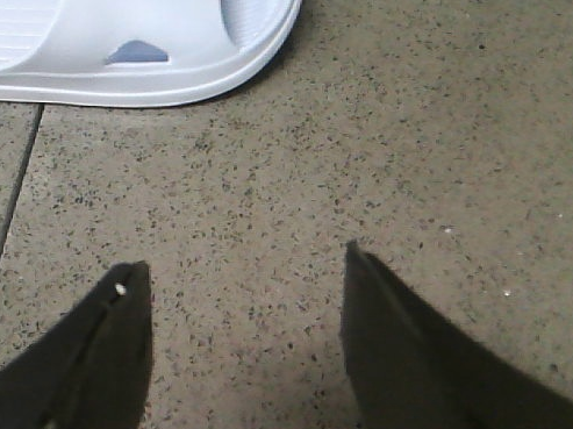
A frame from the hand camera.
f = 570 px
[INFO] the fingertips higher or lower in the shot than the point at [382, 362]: higher
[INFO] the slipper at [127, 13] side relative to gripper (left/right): left
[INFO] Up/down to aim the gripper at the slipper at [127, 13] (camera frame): up
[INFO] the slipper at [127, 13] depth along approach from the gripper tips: 18.0 cm
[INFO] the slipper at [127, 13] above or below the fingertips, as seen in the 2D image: above
